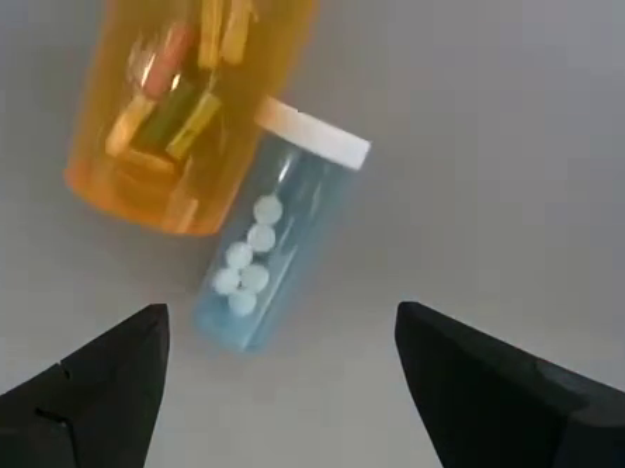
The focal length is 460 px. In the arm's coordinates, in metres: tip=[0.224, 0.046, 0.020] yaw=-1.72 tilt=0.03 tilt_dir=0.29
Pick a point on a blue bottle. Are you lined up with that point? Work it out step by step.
Blue bottle: pixel (264, 241)
Going straight down, the gripper lands at: (288, 287)
Gap right in the image ≈ -0.007 m
Gap up in the image ≈ 0.014 m
Image right, in the arm's axes = (cos(yaw), sin(yaw)) = (cos(-1.72), sin(-1.72)) = (-0.149, -0.989)
Image up, in the arm's axes = (-sin(yaw), cos(yaw)) = (0.989, -0.149)
Move = gap right * image right + gap up * image up = -0.007 * (-0.149, -0.989) + 0.014 * (0.989, -0.149) = (0.015, 0.005) m
New position = tip + move = (0.224, 0.046) + (0.015, 0.005) = (0.239, 0.051) m
Length of the move = sqrt(0.015^2 + 0.005^2) = 0.016 m
Lined up (within 0.02 m)? 0.016 < 0.02, so yes
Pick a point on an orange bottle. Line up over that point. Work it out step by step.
Orange bottle: pixel (179, 104)
Going straight down, the gripper lands at: (288, 287)
Gap right in the image ≈ -0.027 m
Gap up in the image ≈ 0.051 m
Image right, in the arm's axes = (cos(yaw), sin(yaw)) = (cos(-1.72), sin(-1.72)) = (-0.149, -0.989)
Image up, in the arm's axes = (-sin(yaw), cos(yaw)) = (0.989, -0.149)
Move = gap right * image right + gap up * image up = -0.027 * (-0.149, -0.989) + 0.051 * (0.989, -0.149) = (0.054, 0.019) m
New position = tip + move = (0.224, 0.046) + (0.054, 0.019) = (0.278, 0.065) m
Length of the move = sqrt(0.054^2 + 0.019^2) = 0.057 m
Lined up before moving (within 0.02 m)? 0.057 >= 0.02, so no
